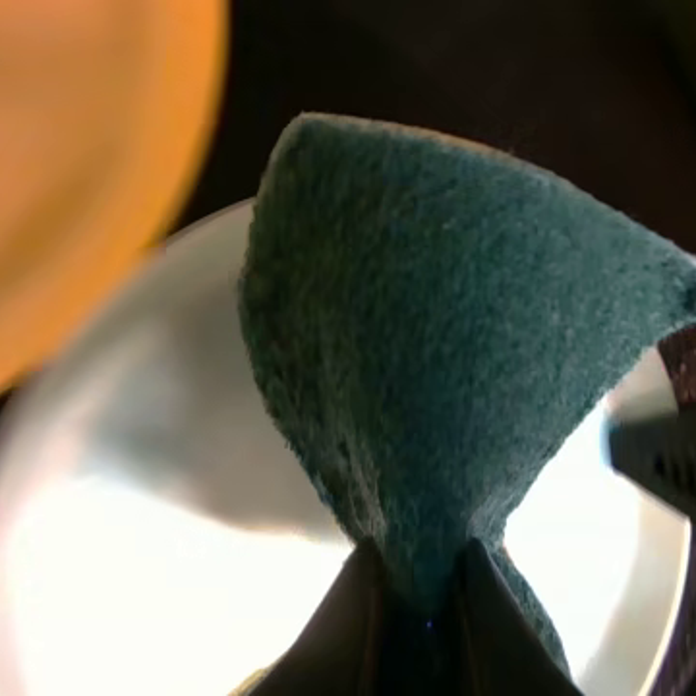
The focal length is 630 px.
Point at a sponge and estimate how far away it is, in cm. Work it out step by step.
Position in the image: (459, 298)
Endpoints: (357, 537), (532, 167)
Size in the image = sqrt((532 - 357)^2 + (537 - 167)^2) = 409 px
Physical size ≈ 5.9 cm
Depth = focal length * physical size / size in the image = 630 * 5.9 / 409 = 9.1 cm
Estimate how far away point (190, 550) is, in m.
0.149
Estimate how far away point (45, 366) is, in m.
0.129
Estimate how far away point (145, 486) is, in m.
0.144
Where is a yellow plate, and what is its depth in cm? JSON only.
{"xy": [8, 118], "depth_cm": 12.1}
